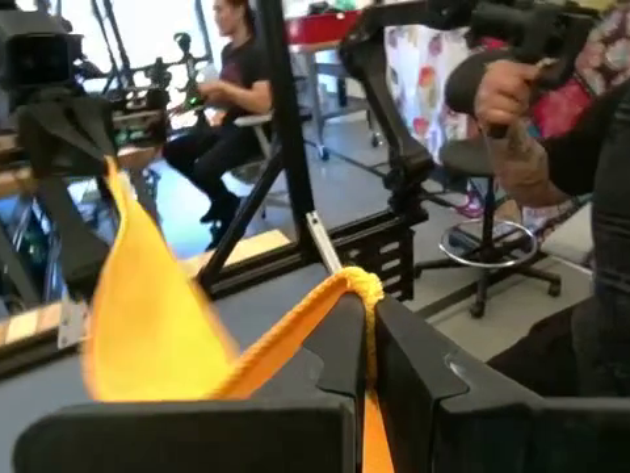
The spot at pixel (477, 218) is at a depth of 2.21 m.
The depth of the spot at pixel (332, 111) is 3.63 m.
For the spot at pixel (448, 363) versus the spot at pixel (453, 238), closer to the camera is the spot at pixel (448, 363).
Judging by eye, the spot at pixel (326, 155) is 3.44 m from the camera.
The depth of the spot at pixel (461, 285) is 1.81 m.
Relative to the camera, the spot at pixel (423, 296) sits at a depth of 1.78 m.
